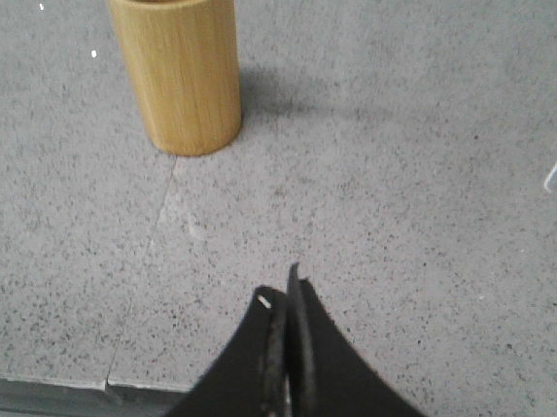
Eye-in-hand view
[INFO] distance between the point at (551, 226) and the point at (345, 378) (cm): 32.0
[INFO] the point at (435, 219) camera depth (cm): 34.2
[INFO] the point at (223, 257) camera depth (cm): 32.6
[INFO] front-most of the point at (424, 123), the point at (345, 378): point at (345, 378)
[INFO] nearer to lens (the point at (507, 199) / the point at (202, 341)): point at (202, 341)
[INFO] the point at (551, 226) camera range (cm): 33.9
